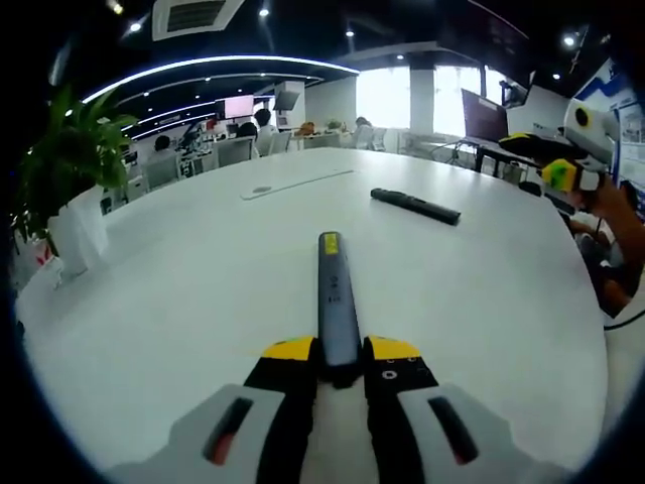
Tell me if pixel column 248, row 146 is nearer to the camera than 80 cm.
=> nope
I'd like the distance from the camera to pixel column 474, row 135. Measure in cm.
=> 65.8
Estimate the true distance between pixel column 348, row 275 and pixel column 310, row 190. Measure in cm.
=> 27.2
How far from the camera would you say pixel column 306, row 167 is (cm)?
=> 59.2
